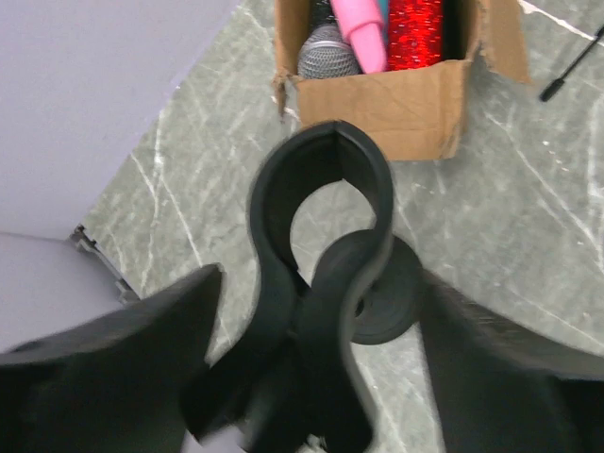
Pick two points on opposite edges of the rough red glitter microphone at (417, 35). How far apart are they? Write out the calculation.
Actual size ~ 3.9 cm
Edge pixels: (388, 35), (442, 35)
Size in pixels = 442 - 388 = 54 px
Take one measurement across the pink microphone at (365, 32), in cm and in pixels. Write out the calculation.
Actual size ~ 3.0 cm
Edge pixels: (344, 39), (383, 27)
Size in pixels = sqrt((383 - 344)**2 + (39 - 27)**2) = 41 px
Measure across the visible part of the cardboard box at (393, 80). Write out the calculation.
Actual size ~ 19.1 cm
Edge pixels: (275, 80), (529, 80)
Size in pixels = 529 - 275 = 254 px
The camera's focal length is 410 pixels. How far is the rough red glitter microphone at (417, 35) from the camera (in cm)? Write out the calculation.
Distance = focal length * actual size / size in pixels = 410 * 3.9 / 54 = 29.6 cm
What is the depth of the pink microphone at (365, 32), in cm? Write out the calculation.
Distance = focal length * actual size / size in pixels = 410 * 3.0 / 41 = 30.0 cm
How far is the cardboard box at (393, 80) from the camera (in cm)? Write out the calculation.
Distance = focal length * actual size / size in pixels = 410 * 19.1 / 254 = 30.8 cm
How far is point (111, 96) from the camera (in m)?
0.458
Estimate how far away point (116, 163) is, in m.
0.520
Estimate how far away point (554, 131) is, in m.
0.372
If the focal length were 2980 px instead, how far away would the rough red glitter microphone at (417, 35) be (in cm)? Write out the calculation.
Distance = focal length * actual size / size in pixels = 2980 * 3.9 / 54 = 215.2 cm
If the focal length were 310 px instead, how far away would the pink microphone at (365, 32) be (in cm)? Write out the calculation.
Distance = focal length * actual size / size in pixels = 310 * 3.0 / 41 = 22.7 cm
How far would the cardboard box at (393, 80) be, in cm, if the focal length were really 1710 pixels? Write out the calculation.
Distance = focal length * actual size / size in pixels = 1710 * 19.1 / 254 = 128.6 cm
